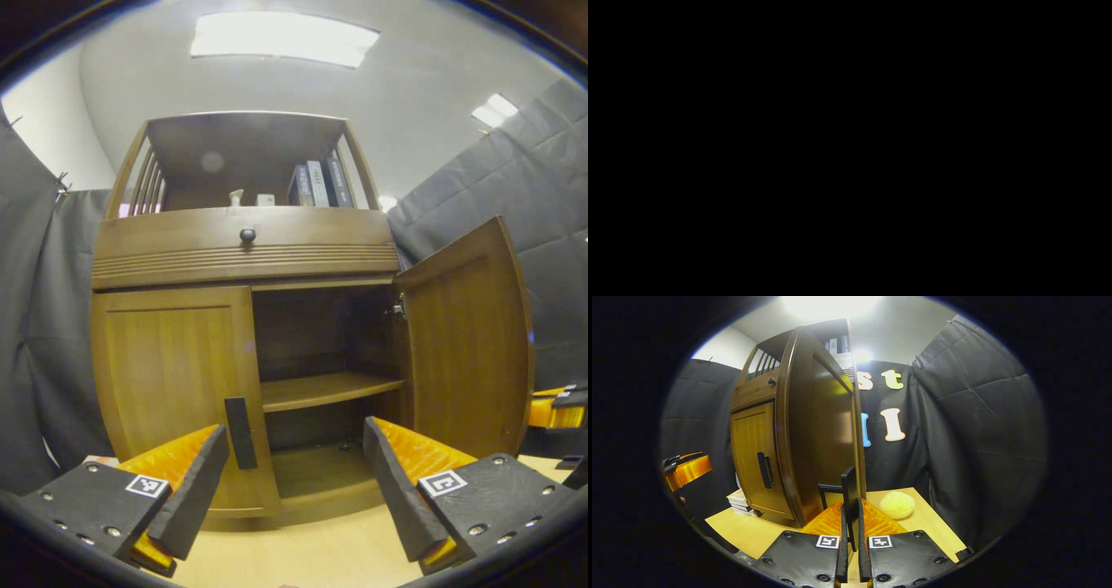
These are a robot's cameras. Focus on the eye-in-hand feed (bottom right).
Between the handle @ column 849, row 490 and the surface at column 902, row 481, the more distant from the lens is the surface at column 902, row 481.
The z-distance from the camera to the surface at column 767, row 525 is 40.3 cm.
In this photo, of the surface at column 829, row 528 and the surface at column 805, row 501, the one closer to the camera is the surface at column 829, row 528.
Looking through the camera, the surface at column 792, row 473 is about 11.1 cm away.
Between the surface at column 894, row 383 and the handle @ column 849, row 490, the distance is 124.2 cm.
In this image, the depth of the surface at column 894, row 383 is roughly 105.5 cm.
